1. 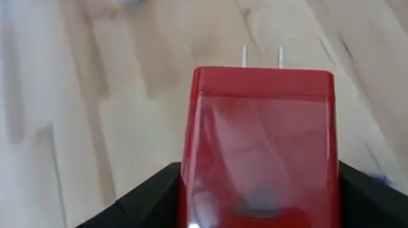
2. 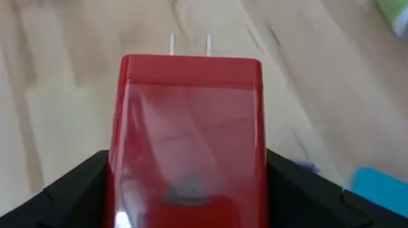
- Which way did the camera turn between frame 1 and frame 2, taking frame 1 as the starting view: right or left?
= right
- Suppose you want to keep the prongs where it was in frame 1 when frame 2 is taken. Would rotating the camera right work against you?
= yes
